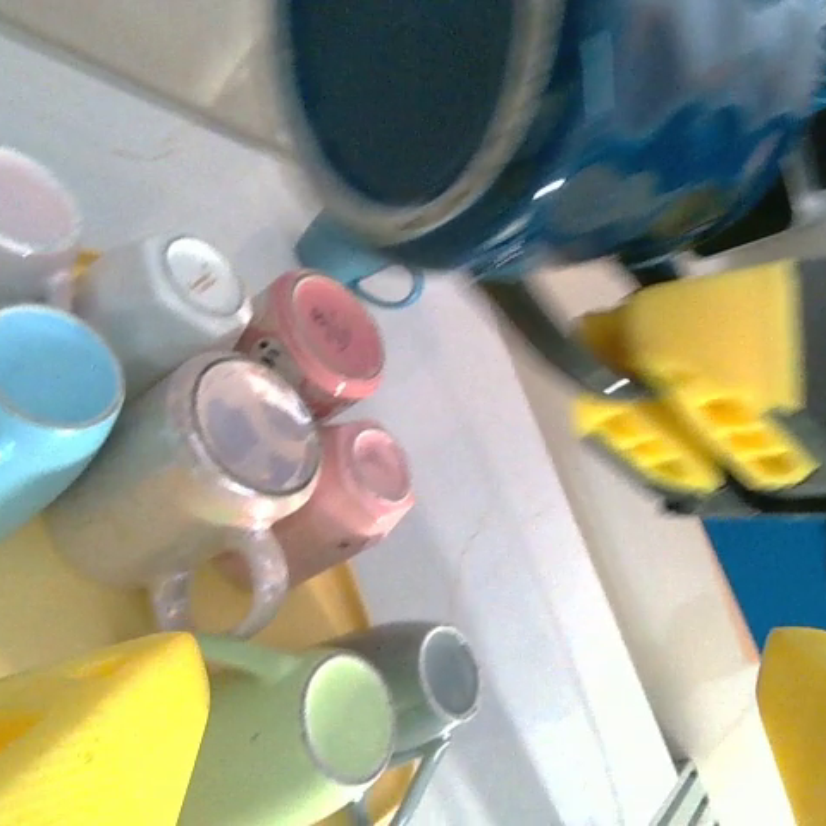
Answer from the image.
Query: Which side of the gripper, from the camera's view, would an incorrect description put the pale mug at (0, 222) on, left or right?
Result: right
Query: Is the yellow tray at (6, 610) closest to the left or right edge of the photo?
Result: left
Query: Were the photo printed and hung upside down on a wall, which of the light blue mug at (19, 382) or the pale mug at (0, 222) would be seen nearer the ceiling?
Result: the light blue mug
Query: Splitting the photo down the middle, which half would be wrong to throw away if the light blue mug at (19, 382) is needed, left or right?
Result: left
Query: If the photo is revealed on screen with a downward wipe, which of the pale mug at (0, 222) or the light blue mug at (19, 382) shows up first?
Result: the pale mug
